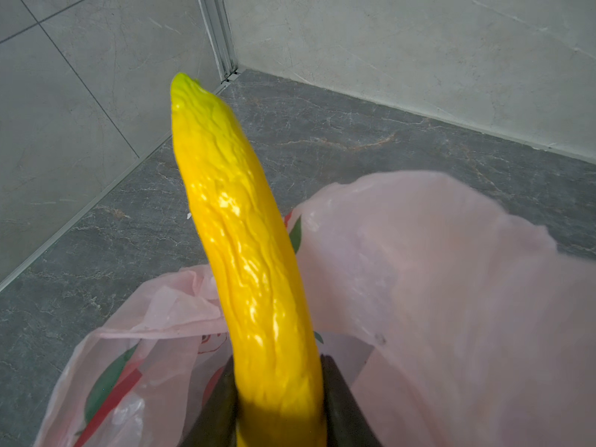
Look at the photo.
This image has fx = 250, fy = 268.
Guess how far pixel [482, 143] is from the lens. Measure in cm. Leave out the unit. 37.5
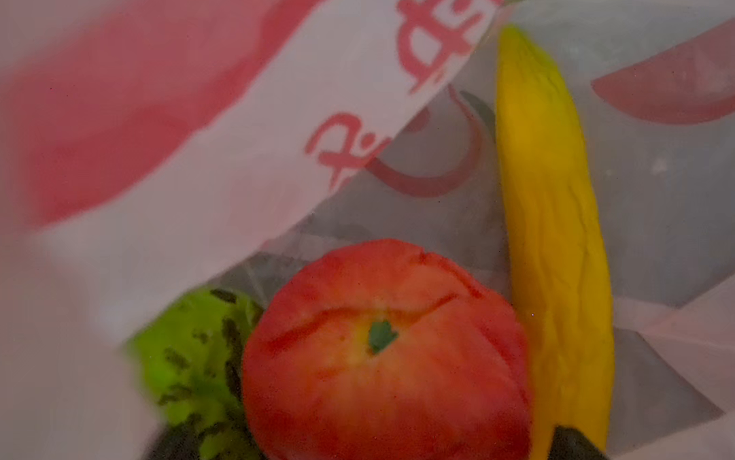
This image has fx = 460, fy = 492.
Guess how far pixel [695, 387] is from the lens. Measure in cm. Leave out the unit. 15.2
